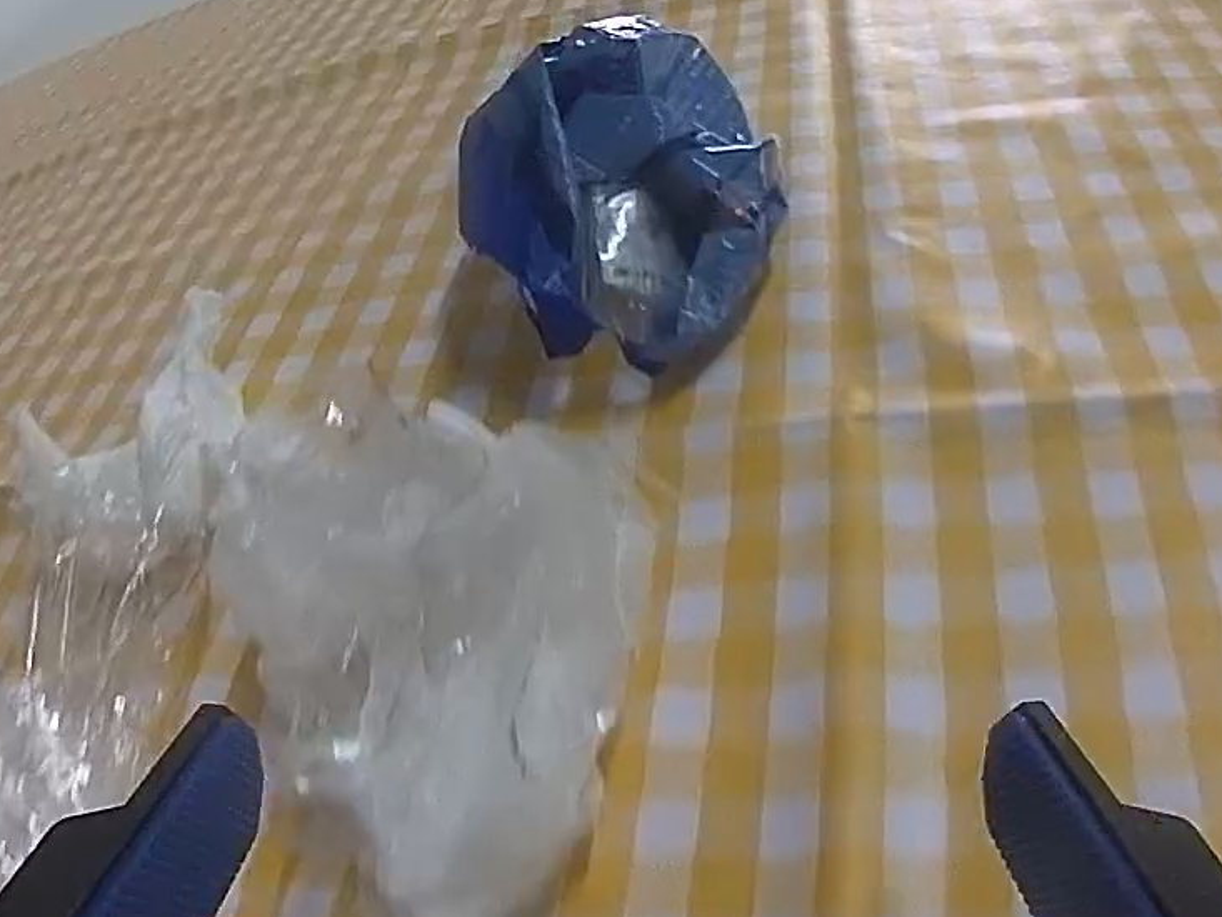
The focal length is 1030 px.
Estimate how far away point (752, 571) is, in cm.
20.1
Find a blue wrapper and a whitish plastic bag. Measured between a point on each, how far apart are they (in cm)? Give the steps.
Blue wrapper: pixel (624, 187), depth ≈ 24.4 cm
Whitish plastic bag: pixel (439, 586), depth ≈ 16.1 cm
Difference across the image ≈ 9.1 cm
Depth difference = 24.4 - 16.1 = 8.3 cm
Total distance = √(difference across the image² + depth difference²) = √(9.1² + 8.3²) = 12.3 cm
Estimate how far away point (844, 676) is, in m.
0.179
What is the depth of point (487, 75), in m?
0.409
